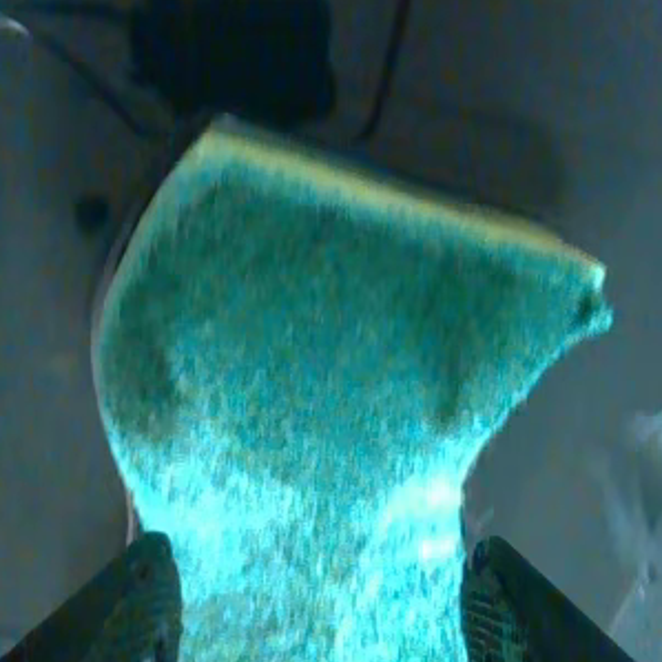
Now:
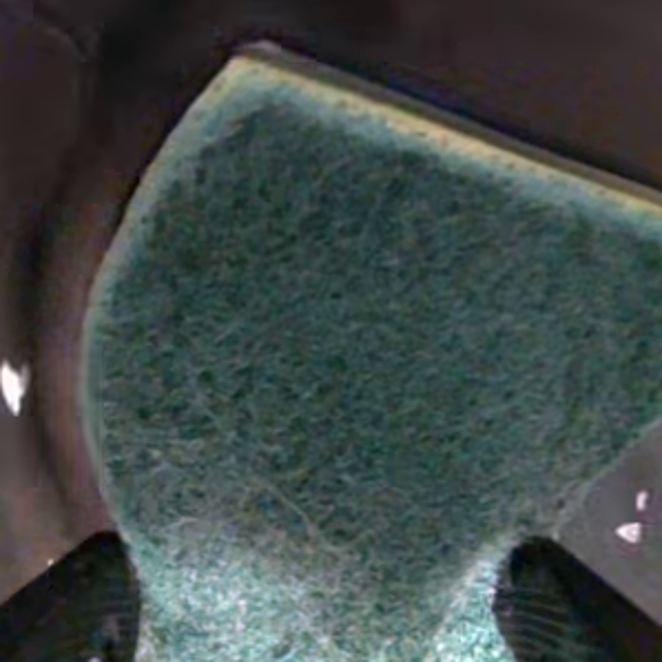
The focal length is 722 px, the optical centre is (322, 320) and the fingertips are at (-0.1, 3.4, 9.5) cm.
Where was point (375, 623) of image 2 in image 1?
[314, 541]
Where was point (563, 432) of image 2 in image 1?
[451, 403]
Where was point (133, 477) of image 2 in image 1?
[135, 437]
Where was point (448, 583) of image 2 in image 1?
[369, 512]
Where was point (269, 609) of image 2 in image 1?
[237, 534]
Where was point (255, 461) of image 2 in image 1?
[224, 425]
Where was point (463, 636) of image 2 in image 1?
[385, 559]
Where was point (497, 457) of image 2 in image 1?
[399, 421]
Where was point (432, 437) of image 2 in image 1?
[350, 406]
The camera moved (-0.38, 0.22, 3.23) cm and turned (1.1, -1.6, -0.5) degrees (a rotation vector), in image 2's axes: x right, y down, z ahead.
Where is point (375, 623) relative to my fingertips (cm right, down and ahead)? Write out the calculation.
In image 1: (314, 541)
Lens distortion: small
Corrected for the turn = (314, 541) rotated by (-1.1, 1.6, 0.5) degrees = (332, 556)
Parallax in y = 556 - 623 = -67 px
Pixels from centre = 556 - 320 = 236 px
Depth = (focal length * move down - pixels from centre * move ahead) / parallax = (722 * 0.22 - 236 * 3.23) / (-67) = (158.84 - 762.28) / (-67) = -603.44 / (-67) = 9.0 cm
Right of the camera = (x - centre x) * depth / focal length = (375 - 322) * 9.0 / 722 = 0.7 cm
Down from the camera = (y - centre y) * depth / focal length = (623 - 320) * 9.0 / 722 = 3.8 cm
Offset = (right, down, depth) - fingertips = (0.7, 3.8, 9.0) - (-0.1, 3.4, 9.5) = (0.8, 0.4, -0.5) cm
Between the fingers? yes
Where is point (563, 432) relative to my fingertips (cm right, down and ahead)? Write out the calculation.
In image 1: (451, 403)
Lens distortion: small
Corrected for the turn = (451, 403) rotated by (-1.1, 1.6, 0.5) degrees = (471, 419)
Parallax in x = 471 - 563 = -92 px
Pixels from centre = 471 - 322 = 149 px
Depth = (focal length * move right - pixels from centre * move ahead) / parallax = (722 * (-0.38) - 149 * 3.23) / (-92) = (-274.36 - 481.27) / (-92) = -755.63 / (-92) = 8.2 cm
Right of the camera = (x - centre x) * depth / focal length = (563 - 322) * 8.2 / 722 = 2.7 cm
Down from the camera = (y - centre y) * depth / focal length = (432 - 320) * 8.2 / 722 = 1.3 cm
Offset = (right, down, depth) - fingertips = (2.7, 1.3, 8.2) - (-0.1, 3.4, 9.5) = (2.8, -2.1, -1.3) cm
Between the fingers? no
